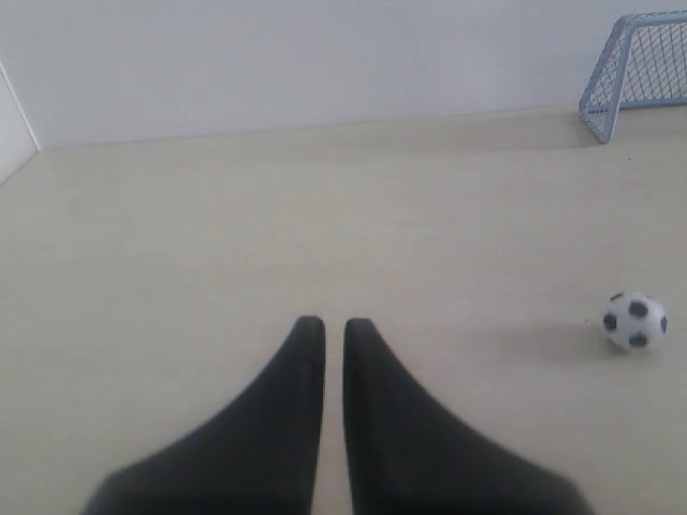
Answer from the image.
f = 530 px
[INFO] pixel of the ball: column 634, row 321
